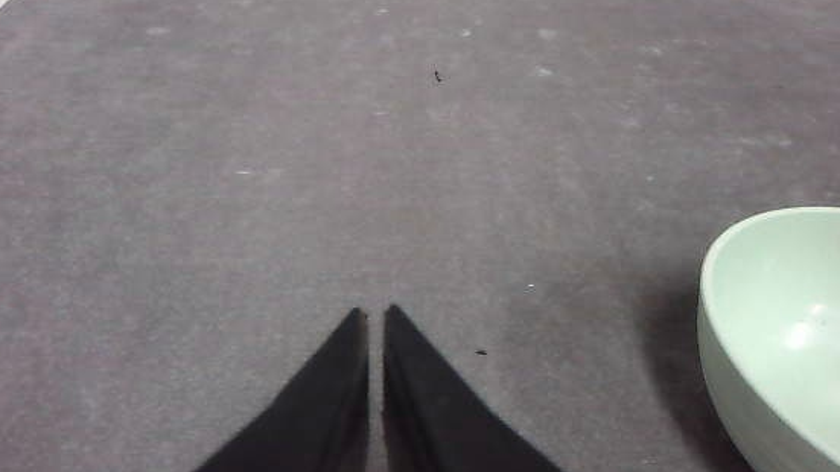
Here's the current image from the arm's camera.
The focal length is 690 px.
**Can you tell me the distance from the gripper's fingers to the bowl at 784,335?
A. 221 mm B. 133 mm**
A

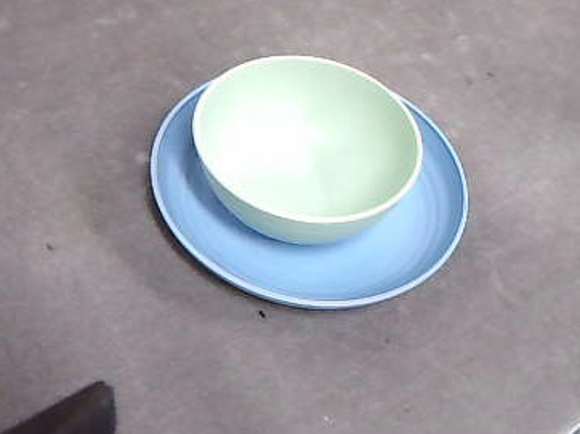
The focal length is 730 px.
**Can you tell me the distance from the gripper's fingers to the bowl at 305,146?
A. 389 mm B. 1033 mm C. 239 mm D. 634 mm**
A

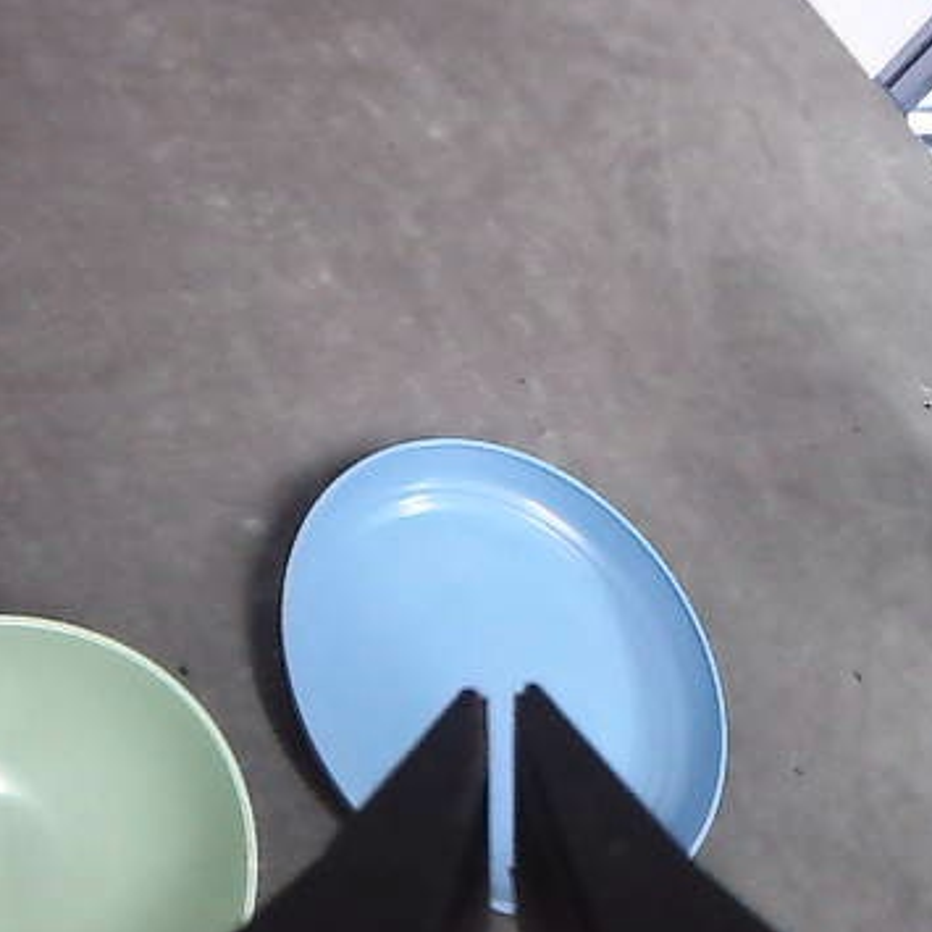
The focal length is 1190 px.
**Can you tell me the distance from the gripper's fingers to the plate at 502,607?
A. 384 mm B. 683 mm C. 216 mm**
A

